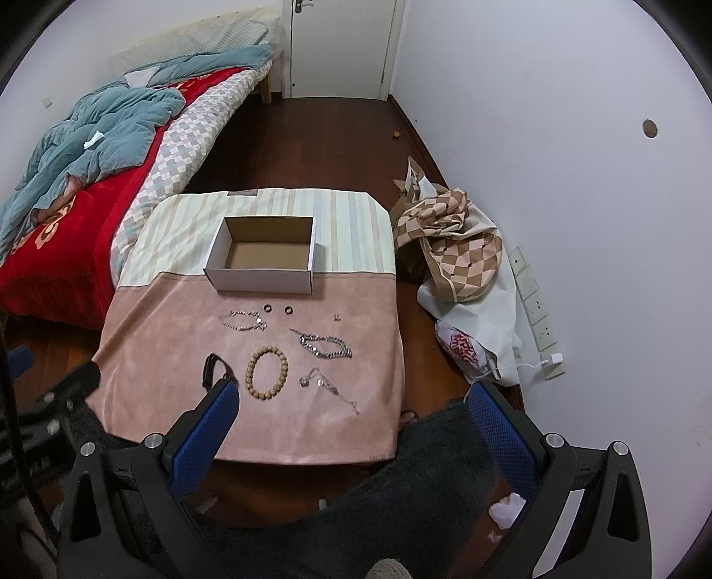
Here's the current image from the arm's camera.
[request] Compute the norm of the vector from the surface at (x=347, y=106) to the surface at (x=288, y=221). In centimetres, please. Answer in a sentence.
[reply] The real-world distance between the surface at (x=347, y=106) and the surface at (x=288, y=221) is approximately 199.8 cm.
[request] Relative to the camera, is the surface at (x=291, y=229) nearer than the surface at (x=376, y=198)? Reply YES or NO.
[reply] YES
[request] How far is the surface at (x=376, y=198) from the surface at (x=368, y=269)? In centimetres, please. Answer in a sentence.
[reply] The distance separating the surface at (x=376, y=198) and the surface at (x=368, y=269) is roughly 89.4 cm.
